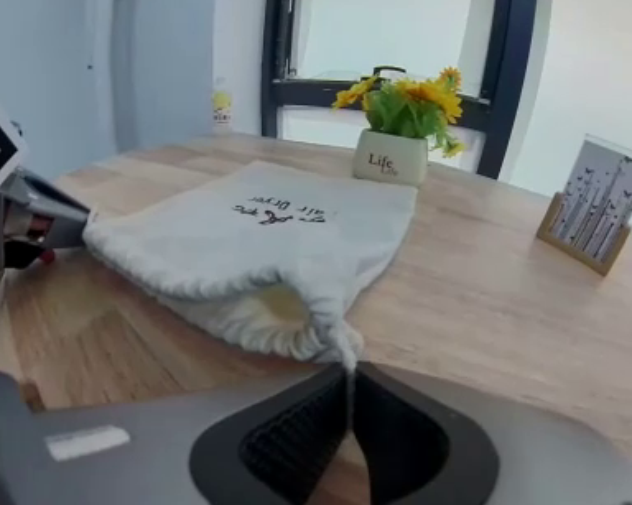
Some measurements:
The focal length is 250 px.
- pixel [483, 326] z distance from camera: 13.5cm
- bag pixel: [250, 234]
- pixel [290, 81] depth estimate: 90.2cm
